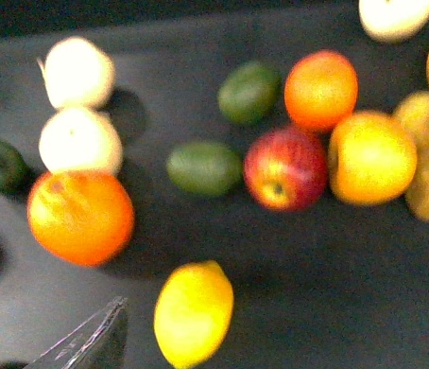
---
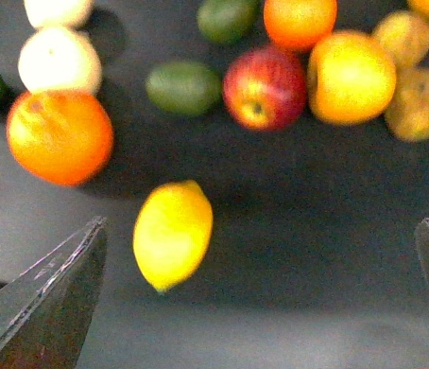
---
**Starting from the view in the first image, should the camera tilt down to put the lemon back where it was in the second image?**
Yes

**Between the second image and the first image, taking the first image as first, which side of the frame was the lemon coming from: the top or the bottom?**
The bottom

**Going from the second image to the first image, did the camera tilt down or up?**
Up

